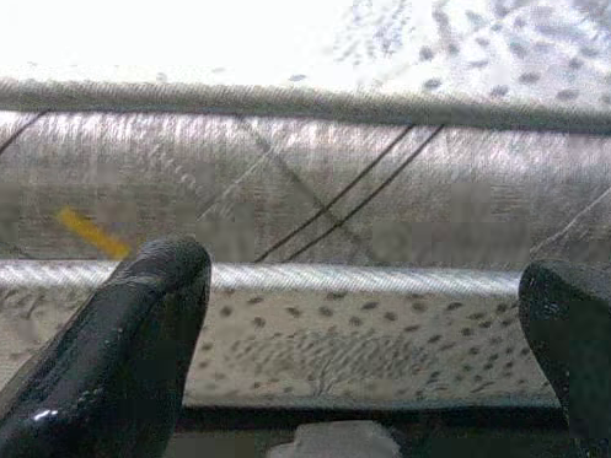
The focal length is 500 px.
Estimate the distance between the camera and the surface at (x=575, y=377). 0.079 meters.
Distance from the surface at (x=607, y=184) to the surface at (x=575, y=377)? 0.126 meters.
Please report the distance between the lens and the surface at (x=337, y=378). 0.271 meters.
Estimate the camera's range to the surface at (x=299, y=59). 0.195 meters.
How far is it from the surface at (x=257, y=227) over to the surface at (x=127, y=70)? 0.074 meters.
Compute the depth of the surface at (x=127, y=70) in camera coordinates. 0.188 meters.
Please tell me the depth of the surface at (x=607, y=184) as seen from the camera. 0.178 meters.
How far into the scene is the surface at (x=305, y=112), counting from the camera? 0.179 meters.
